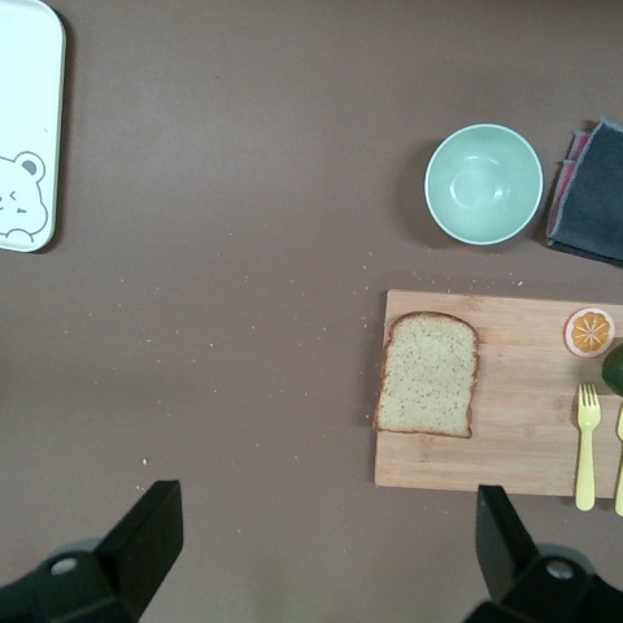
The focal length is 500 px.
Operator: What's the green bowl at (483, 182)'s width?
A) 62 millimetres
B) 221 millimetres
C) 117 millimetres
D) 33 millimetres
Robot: C
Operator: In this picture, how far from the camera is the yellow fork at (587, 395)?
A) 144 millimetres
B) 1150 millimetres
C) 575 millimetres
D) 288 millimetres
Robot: C
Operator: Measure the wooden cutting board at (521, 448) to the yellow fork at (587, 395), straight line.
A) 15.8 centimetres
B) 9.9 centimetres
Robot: B
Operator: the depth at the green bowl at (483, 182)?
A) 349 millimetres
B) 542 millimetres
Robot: B
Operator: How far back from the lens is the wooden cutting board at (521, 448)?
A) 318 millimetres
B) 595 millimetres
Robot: B
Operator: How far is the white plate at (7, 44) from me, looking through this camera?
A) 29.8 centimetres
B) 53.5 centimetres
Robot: B
